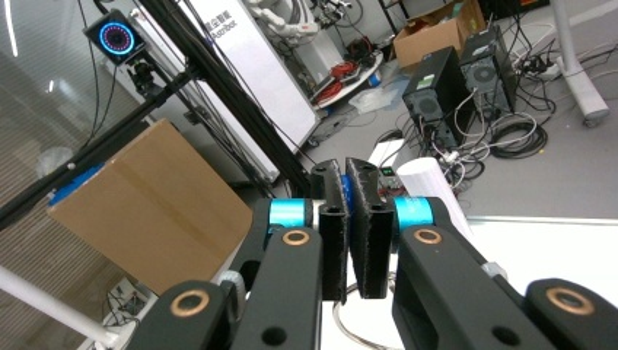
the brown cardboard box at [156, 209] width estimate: 87.3 cm
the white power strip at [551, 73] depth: 146.3 cm
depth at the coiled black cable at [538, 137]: 127.3 cm
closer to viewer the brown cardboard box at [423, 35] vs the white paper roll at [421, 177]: the white paper roll
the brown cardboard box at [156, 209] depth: 178.0 cm
